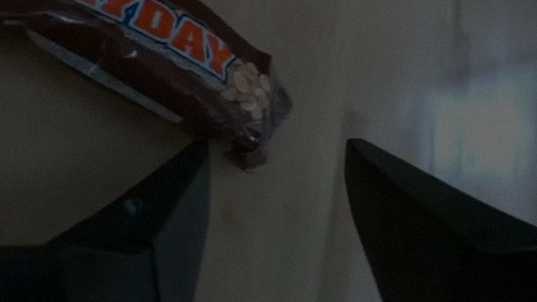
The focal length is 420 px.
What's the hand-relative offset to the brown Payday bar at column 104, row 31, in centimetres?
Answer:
4.3 to the left, 3.5 up, 0.4 back
